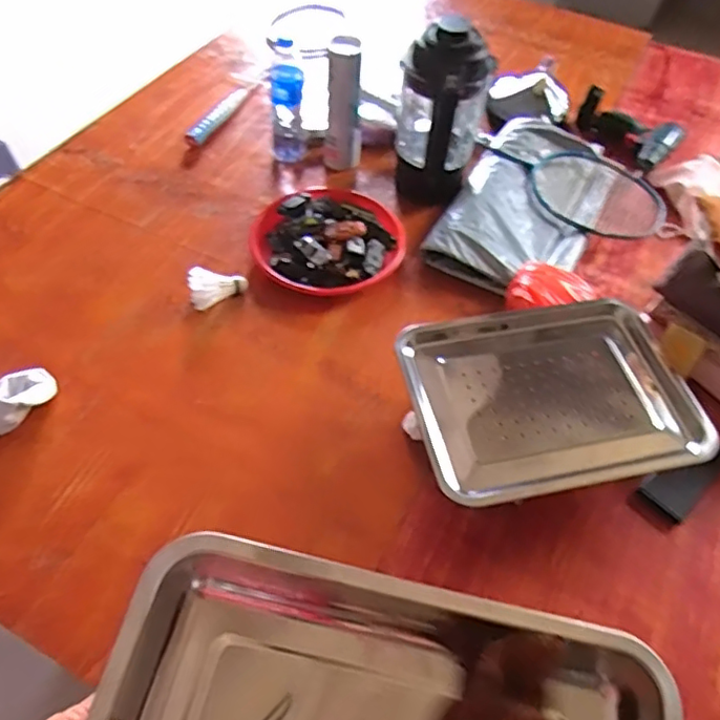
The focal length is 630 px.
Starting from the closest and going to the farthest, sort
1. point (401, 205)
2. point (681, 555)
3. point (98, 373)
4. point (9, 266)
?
point (681, 555) < point (98, 373) < point (9, 266) < point (401, 205)

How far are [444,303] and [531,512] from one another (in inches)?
14.41

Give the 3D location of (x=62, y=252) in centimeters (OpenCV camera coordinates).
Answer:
(-50.0, -18.1, 105.0)

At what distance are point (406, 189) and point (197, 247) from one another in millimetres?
389

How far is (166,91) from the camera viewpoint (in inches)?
53.19

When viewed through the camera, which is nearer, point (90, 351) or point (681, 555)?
point (681, 555)

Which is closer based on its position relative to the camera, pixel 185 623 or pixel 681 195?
pixel 185 623

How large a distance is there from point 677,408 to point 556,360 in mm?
158

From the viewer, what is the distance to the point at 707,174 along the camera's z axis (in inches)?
46.84

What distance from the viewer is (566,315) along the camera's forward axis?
2.870ft

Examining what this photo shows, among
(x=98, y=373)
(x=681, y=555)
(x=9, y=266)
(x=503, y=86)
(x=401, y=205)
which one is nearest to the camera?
(x=681, y=555)

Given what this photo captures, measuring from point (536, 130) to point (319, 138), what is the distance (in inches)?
17.15

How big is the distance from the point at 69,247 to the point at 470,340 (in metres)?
0.697

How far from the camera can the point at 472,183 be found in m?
1.130

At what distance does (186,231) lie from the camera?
1091 mm

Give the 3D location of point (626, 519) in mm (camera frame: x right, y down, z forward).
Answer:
(336, 201, 789)

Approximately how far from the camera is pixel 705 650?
0.703 metres

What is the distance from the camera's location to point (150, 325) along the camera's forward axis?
3.145ft

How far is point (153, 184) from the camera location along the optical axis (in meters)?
1.155

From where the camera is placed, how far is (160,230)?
1093mm

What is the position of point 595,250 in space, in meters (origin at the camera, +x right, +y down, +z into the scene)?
(0.411, -0.191, 1.090)

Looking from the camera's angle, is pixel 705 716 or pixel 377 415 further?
pixel 377 415

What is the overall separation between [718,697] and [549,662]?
1.331ft
